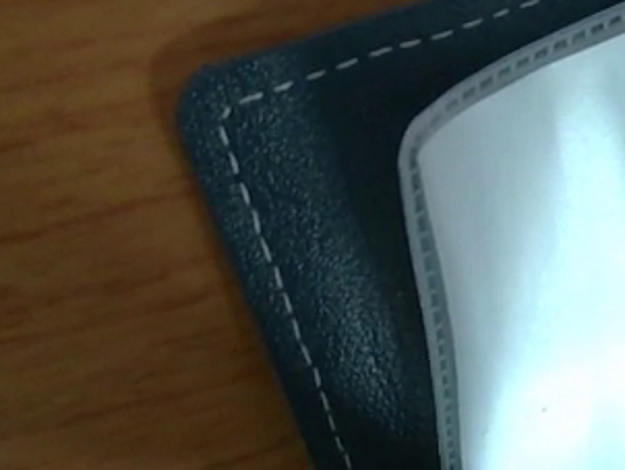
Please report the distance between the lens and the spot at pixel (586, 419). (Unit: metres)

That's 0.094 metres.

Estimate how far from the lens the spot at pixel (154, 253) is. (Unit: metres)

Depth: 0.077 metres.

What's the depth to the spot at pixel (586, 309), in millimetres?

Looks like 89 millimetres.

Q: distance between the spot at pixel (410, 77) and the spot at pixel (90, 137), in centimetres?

~2.9 centimetres

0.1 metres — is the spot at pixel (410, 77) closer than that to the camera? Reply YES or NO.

YES.

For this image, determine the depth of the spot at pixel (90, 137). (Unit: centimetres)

That's 7.2 centimetres.

